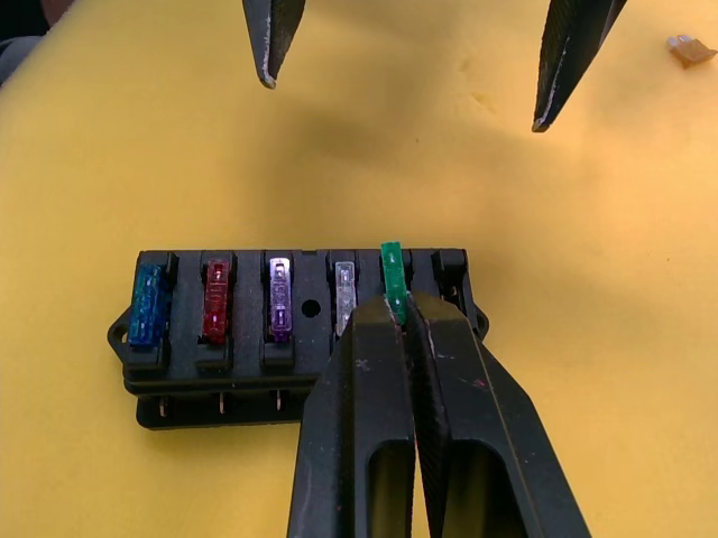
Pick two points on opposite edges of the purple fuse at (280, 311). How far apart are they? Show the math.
Actual size ≈ 2.2 cm
Edge pixels: (279, 258), (281, 341)
Apparent size = √((281 - 279)² + (341 - 258)²) = 83 px
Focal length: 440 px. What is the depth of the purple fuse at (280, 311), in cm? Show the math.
Distance from the camera = focal length · actual size / apparent size = 440 · 2.2 / 83 = 11.7 cm
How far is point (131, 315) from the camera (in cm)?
10.7
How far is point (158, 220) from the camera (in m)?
0.146
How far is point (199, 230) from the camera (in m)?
0.147
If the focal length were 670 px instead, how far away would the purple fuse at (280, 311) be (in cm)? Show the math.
Distance from the camera = focal length · actual size / apparent size = 670 · 2.2 / 83 = 17.8 cm
